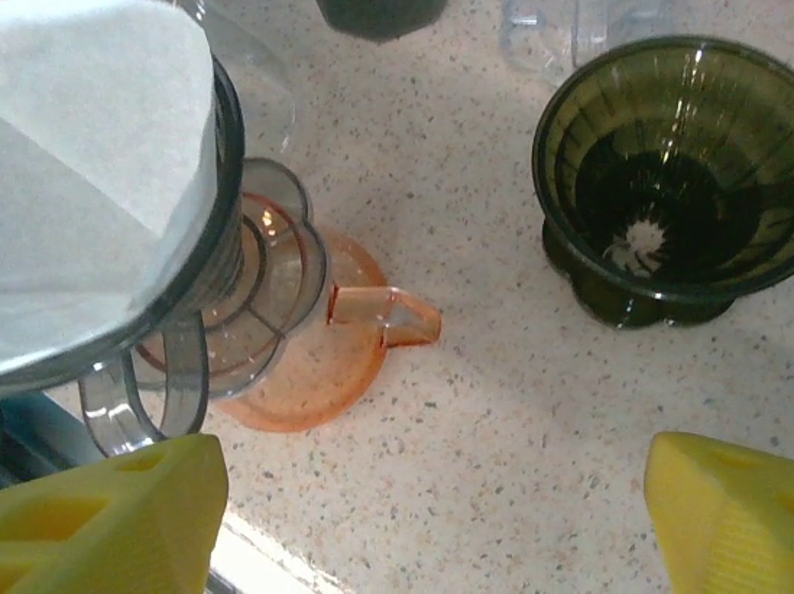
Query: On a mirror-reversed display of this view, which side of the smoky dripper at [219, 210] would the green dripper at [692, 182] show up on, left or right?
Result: left
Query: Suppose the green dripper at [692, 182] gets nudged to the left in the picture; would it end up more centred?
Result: yes
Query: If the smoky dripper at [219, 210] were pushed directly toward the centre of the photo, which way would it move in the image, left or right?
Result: right
